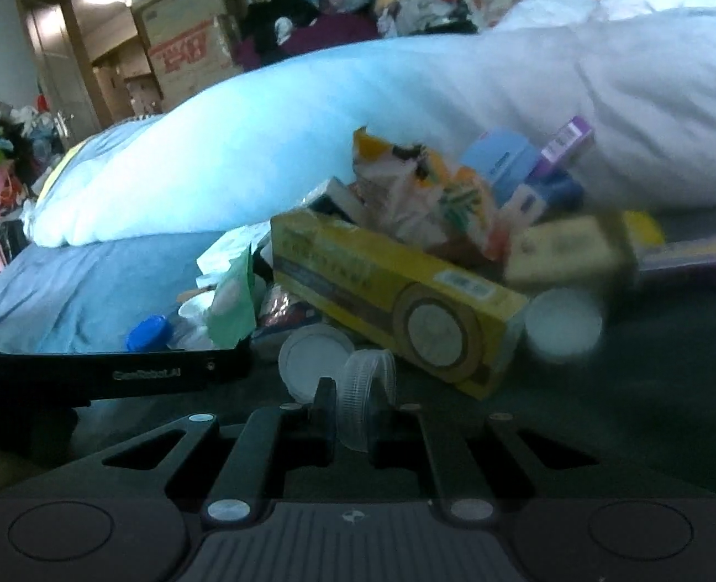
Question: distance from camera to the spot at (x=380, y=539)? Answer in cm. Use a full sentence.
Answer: Seen from the camera, the spot at (x=380, y=539) lies at a depth of 5.1cm.

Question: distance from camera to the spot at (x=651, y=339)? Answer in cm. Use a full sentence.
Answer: Seen from the camera, the spot at (x=651, y=339) lies at a depth of 17.4cm.

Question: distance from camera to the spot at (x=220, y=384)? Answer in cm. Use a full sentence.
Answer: Seen from the camera, the spot at (x=220, y=384) lies at a depth of 25.1cm.

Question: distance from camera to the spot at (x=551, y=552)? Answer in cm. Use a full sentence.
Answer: Seen from the camera, the spot at (x=551, y=552) lies at a depth of 4.6cm.

